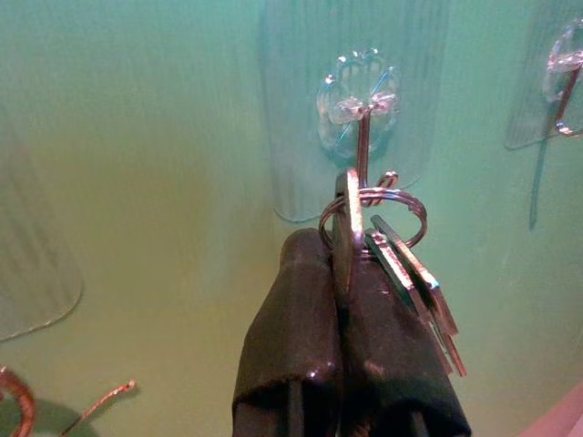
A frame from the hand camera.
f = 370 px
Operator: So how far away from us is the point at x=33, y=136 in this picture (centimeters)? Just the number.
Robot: 8.9
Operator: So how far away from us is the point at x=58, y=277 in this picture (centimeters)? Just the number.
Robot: 10.5
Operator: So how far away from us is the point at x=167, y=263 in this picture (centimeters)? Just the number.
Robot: 12.0
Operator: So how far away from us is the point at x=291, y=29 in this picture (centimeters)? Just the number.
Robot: 10.6
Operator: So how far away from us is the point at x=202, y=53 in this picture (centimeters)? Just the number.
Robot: 9.9
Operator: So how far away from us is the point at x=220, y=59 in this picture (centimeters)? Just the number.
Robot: 10.2
